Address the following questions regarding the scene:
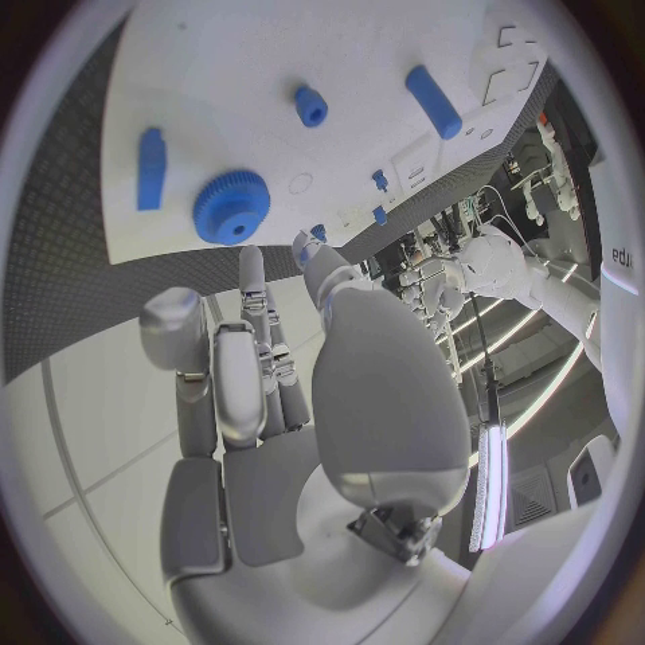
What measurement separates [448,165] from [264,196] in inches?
11.51

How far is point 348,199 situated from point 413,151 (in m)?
0.095

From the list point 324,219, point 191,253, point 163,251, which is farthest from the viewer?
point 324,219

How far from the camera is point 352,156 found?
0.139 m

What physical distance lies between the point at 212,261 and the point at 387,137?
21.4 centimetres

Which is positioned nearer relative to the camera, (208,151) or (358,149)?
(208,151)

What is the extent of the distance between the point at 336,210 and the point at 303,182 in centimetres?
9.5

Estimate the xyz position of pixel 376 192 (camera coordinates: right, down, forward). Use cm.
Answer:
(8.5, -15.0, 22.7)

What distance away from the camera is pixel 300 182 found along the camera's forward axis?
144 millimetres

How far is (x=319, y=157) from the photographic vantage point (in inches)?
4.93

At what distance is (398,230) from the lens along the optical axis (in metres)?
0.532

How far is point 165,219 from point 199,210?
28 mm

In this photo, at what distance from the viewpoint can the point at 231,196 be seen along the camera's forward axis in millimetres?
102

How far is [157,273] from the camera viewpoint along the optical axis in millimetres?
140

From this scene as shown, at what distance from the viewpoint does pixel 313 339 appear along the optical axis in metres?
1.391

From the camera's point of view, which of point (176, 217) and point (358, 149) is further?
point (358, 149)

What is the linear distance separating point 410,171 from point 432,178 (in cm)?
9.1

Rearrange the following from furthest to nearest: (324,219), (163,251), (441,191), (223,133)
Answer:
(441,191) → (324,219) → (163,251) → (223,133)

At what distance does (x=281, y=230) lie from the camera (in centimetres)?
20.9

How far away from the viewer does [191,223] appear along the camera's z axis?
115 millimetres

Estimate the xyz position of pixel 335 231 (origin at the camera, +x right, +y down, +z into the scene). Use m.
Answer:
(0.031, -0.129, 0.302)

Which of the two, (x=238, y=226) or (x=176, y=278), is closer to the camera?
(x=238, y=226)

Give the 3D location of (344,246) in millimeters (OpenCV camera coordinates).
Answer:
(66, -150, 426)
